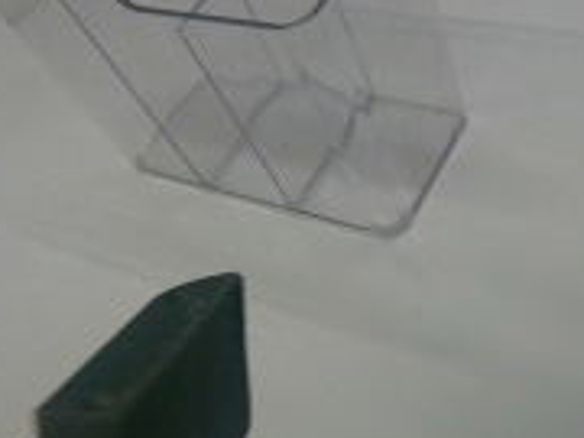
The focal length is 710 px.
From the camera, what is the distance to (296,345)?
218 millimetres

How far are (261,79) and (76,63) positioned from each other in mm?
83

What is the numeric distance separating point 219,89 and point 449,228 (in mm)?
81

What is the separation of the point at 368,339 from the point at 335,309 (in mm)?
16

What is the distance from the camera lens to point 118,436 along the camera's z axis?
2.62 inches

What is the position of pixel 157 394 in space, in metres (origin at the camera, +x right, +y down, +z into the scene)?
(-0.013, 0.018, 0.073)

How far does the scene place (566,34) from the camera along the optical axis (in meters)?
0.258

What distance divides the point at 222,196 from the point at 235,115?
0.204ft

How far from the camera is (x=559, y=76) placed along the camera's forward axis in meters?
0.246

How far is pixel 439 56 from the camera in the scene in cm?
22.3

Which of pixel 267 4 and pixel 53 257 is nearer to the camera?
pixel 267 4

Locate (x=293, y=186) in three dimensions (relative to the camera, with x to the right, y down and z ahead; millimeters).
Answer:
(2, -10, 233)

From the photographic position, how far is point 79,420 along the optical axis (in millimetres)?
67

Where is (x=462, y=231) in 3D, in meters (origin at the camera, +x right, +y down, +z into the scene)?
(0.054, 0.004, 0.220)

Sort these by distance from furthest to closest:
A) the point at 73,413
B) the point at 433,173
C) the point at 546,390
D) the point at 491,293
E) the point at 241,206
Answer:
the point at 241,206, the point at 433,173, the point at 491,293, the point at 546,390, the point at 73,413

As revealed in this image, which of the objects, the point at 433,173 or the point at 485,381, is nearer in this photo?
the point at 485,381

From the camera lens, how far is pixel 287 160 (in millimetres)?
221

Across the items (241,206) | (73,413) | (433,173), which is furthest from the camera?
(241,206)

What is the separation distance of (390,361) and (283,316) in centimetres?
4.1

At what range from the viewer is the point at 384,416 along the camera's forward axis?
0.192 m

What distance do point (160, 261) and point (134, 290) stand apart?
0.044ft

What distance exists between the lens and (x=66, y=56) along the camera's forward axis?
247 millimetres

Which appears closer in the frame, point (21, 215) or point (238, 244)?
point (238, 244)
